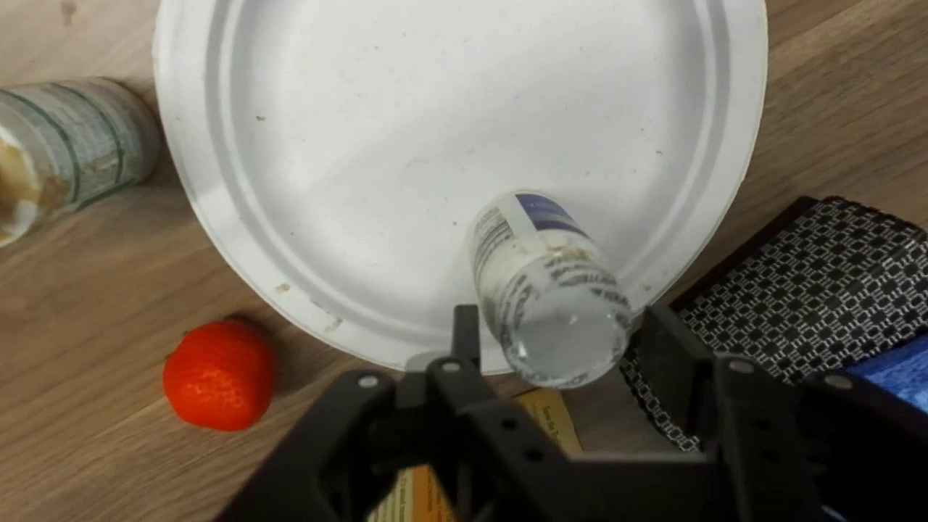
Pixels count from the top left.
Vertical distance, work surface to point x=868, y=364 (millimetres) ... 65
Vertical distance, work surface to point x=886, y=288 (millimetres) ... 61
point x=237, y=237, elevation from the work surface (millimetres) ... 19
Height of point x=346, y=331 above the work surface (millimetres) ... 19
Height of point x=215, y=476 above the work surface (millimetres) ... 0
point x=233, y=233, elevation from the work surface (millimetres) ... 19
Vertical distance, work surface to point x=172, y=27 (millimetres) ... 20
